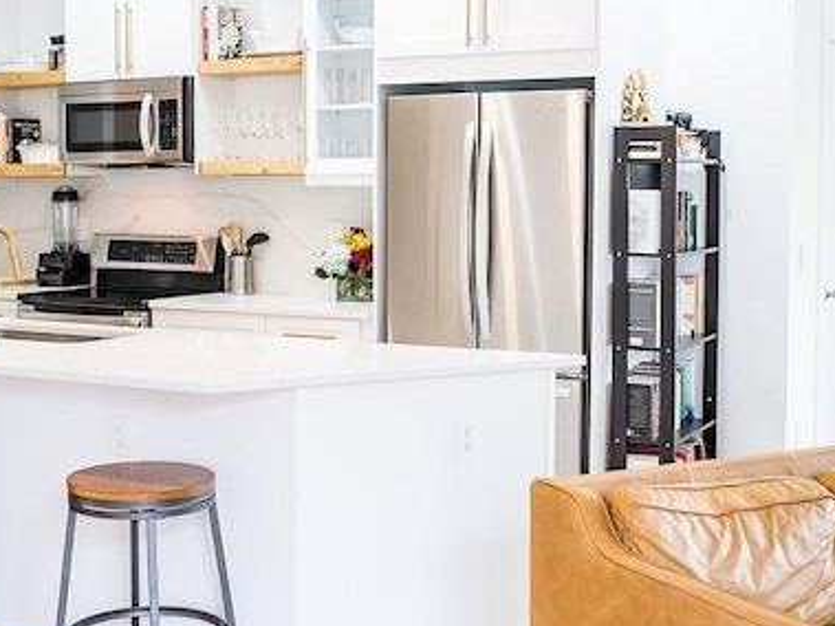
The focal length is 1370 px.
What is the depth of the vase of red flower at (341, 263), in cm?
592.2
